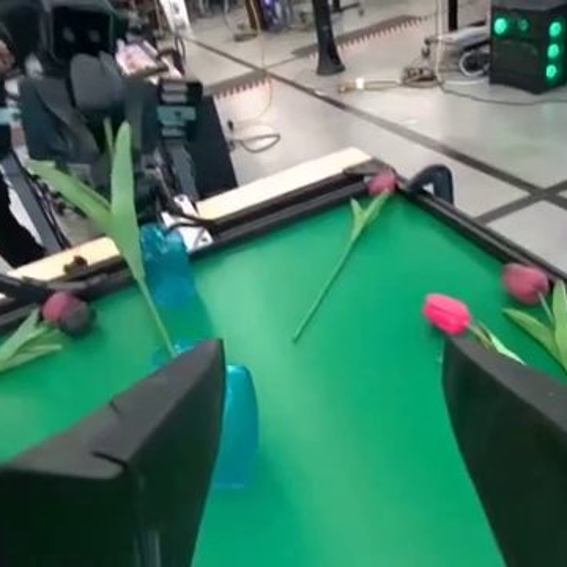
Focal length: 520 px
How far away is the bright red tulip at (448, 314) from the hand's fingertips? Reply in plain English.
approx 0.410 m
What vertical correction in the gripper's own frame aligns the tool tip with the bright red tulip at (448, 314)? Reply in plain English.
Go 0.148 m down.
